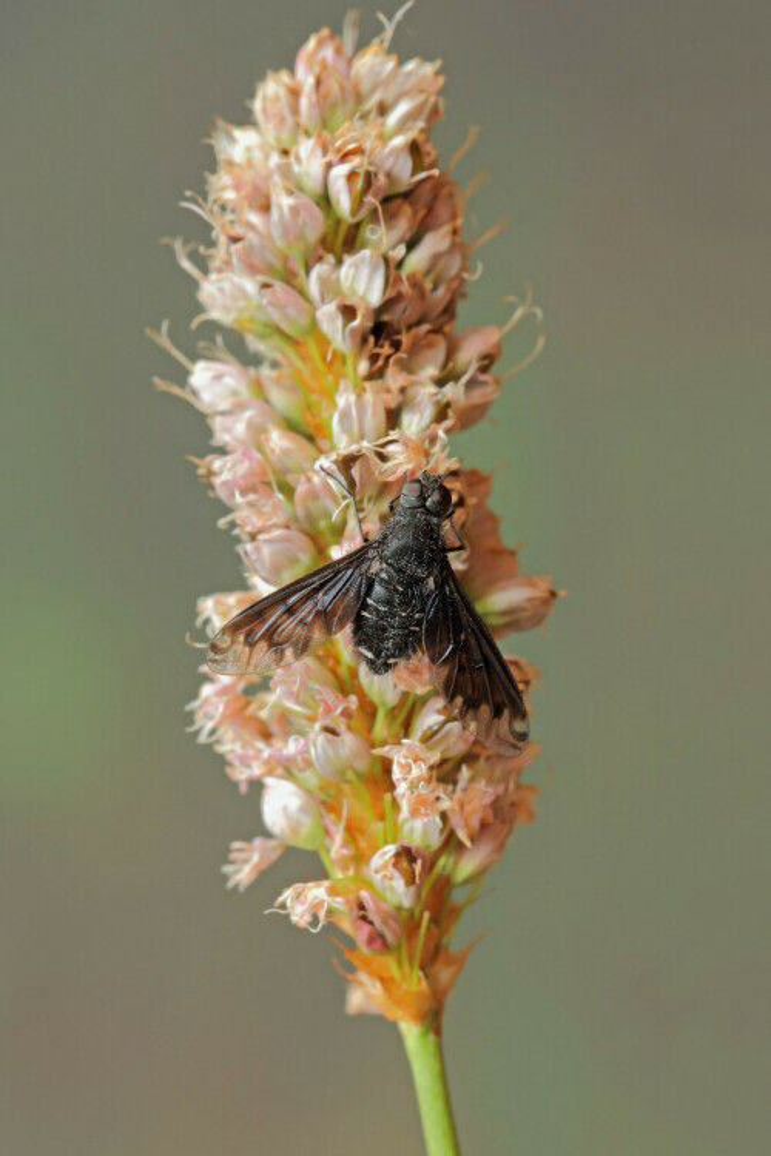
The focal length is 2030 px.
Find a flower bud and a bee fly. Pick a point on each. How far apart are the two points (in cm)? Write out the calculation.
Flower bud: at (518, 603), depth ~ 10.4 cm
Bee fly: at (389, 617), depth ~ 9.9 cm
Gap in the image plane ~ 0.7 cm
Depth gap = 10.4 - 9.9 = 0.5 cm
Total distance = sqrt(gap in the image plane**2 + depth gap**2) = sqrt(0.7**2 + 0.5**2) = 0.9 cm
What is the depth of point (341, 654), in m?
0.102
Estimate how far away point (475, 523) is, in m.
0.105
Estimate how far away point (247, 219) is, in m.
0.105
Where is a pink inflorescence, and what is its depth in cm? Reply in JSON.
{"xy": [370, 418], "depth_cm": 9.9}
